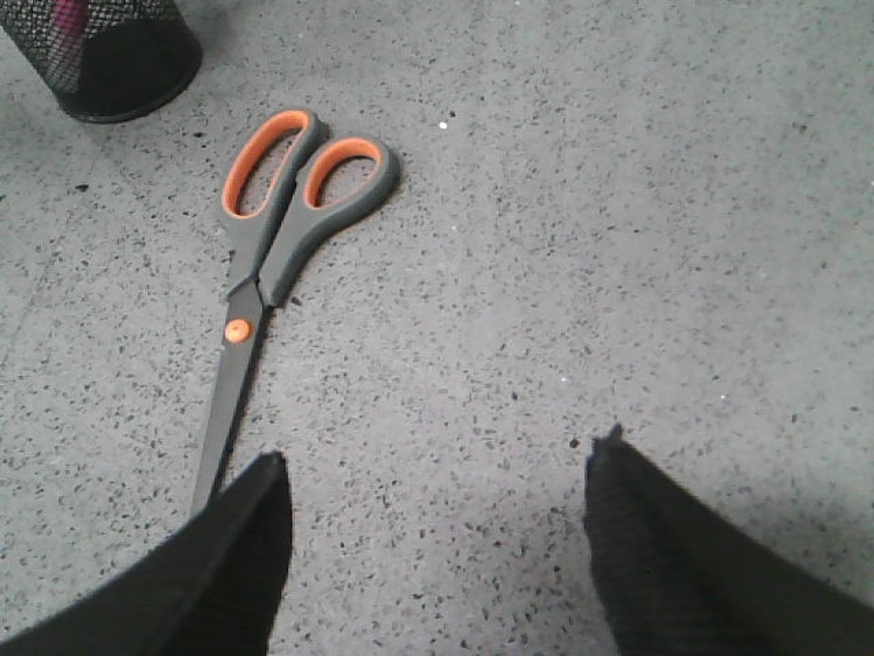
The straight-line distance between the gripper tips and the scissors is 0.198 m.
